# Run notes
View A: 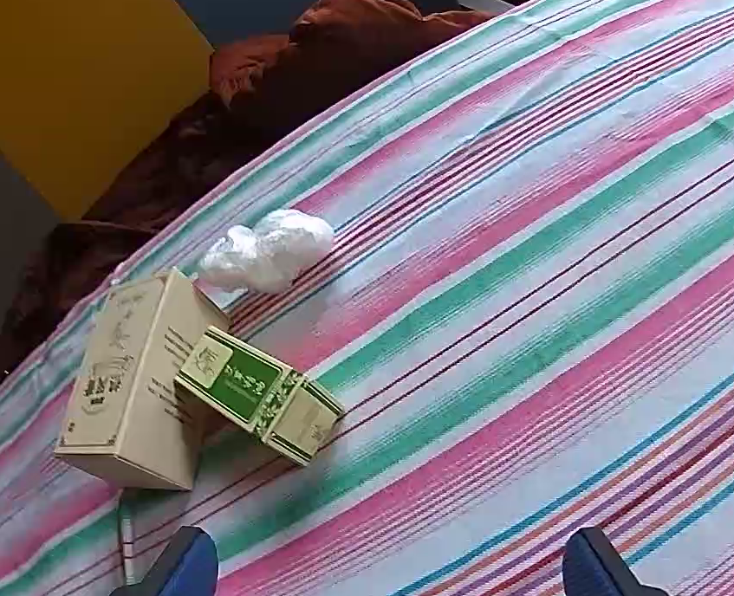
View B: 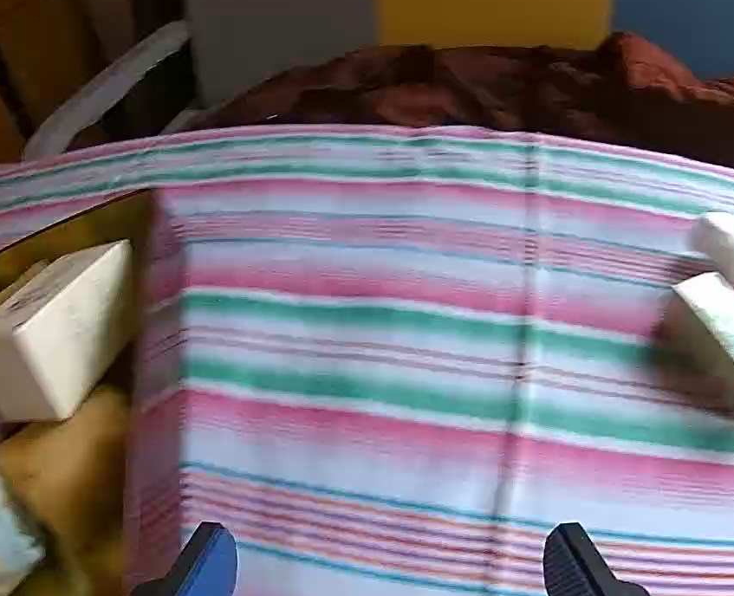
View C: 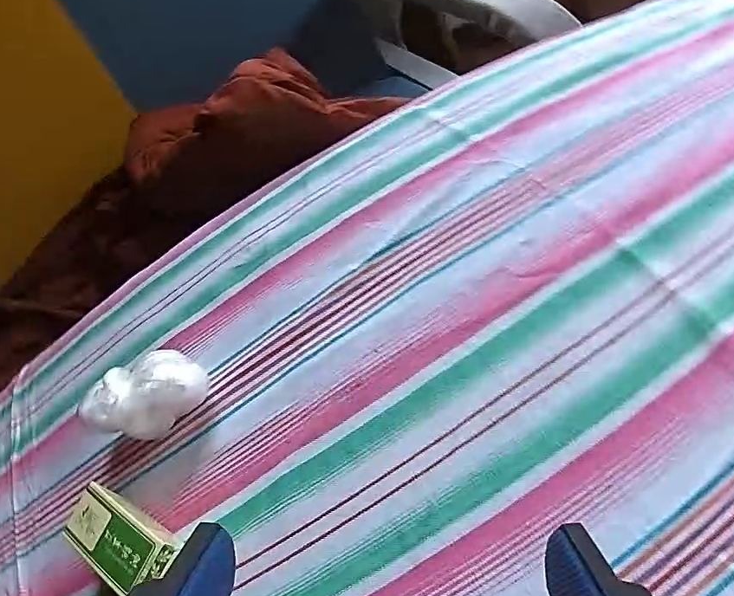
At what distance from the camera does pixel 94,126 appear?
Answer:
Approximately 70.8 cm
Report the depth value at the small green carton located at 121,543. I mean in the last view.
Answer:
Approximately 18.5 cm
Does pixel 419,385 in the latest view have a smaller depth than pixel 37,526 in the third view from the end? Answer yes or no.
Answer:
Yes
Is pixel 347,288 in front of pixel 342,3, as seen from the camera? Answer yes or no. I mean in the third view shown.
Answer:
Yes
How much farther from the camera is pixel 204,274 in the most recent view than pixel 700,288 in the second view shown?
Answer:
8.4 cm
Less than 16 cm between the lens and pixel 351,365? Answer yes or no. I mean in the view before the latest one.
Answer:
No
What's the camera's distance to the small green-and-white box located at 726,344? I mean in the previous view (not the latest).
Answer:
Approximately 21.1 cm
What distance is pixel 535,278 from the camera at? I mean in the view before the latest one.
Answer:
Approximately 28.5 cm
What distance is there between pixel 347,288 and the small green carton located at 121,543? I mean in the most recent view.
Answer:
Approximately 15.9 cm
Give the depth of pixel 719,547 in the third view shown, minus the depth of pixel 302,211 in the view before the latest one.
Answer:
-21.9 cm
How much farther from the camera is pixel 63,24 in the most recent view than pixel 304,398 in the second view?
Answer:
37.4 cm
